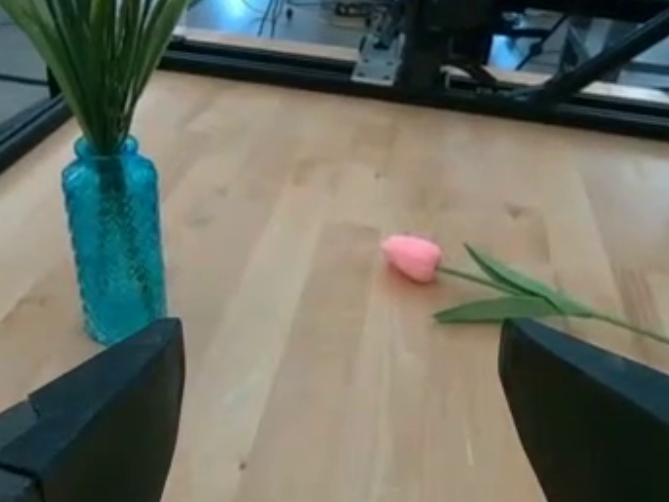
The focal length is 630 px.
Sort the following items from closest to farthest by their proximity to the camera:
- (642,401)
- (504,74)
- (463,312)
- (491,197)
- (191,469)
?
1. (642,401)
2. (191,469)
3. (463,312)
4. (491,197)
5. (504,74)

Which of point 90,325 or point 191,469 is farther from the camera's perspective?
point 90,325

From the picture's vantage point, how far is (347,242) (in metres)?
0.527

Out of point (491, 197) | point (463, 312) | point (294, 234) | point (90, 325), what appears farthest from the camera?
point (491, 197)

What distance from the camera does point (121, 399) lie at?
0.247 ft

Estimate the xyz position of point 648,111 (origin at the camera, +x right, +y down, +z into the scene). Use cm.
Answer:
(36.8, -16.4, 76.8)

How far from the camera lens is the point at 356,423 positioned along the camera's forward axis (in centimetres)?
37.8

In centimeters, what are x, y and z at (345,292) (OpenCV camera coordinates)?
(0.7, 3.1, 47.5)

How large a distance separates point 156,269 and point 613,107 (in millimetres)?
608

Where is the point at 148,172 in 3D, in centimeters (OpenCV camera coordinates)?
(-10.9, -4.6, 36.1)

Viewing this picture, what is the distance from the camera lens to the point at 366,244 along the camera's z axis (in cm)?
52.7

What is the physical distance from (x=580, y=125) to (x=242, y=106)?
0.396 meters

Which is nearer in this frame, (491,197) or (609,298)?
(609,298)

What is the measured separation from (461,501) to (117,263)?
23.6 centimetres

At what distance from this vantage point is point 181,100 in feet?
2.413

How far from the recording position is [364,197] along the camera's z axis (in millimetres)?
589

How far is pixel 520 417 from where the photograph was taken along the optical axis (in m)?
0.102

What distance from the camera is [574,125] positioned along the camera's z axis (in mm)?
757

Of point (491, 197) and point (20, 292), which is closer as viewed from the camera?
point (20, 292)

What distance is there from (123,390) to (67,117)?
0.676m

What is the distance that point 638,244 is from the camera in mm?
567

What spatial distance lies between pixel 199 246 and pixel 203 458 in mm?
202

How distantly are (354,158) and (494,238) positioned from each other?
0.567 ft
